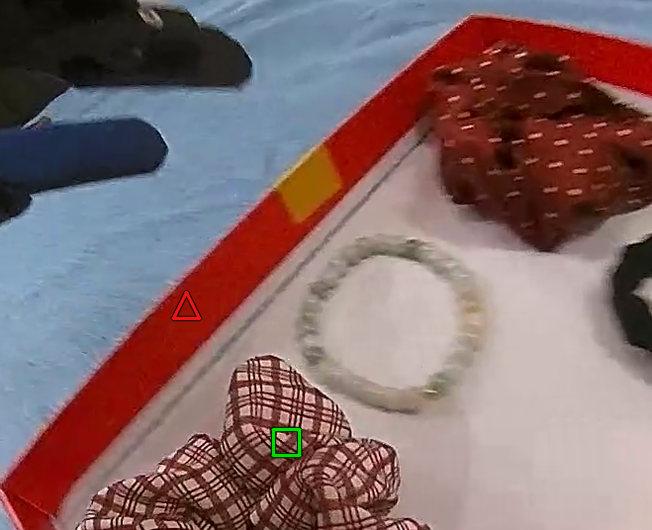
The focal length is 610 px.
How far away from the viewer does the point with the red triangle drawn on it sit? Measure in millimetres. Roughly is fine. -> Roughly 173 millimetres.
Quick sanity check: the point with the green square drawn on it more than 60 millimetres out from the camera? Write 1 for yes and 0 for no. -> 1
